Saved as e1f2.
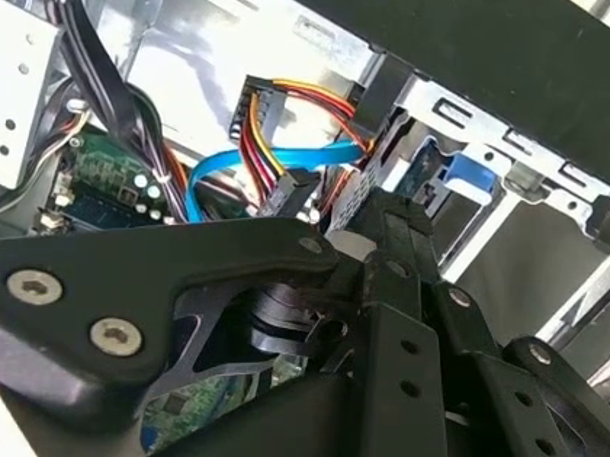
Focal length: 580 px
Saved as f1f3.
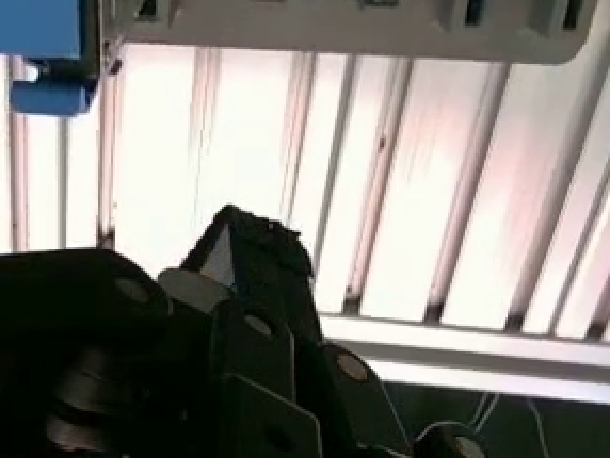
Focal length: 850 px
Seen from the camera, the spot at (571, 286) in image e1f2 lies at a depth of 21.0 cm.
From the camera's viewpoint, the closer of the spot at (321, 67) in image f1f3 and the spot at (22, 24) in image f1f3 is the spot at (22, 24) in image f1f3.
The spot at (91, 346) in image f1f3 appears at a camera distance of 10.1 cm.
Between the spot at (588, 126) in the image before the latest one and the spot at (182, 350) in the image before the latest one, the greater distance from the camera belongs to the spot at (588, 126) in the image before the latest one.
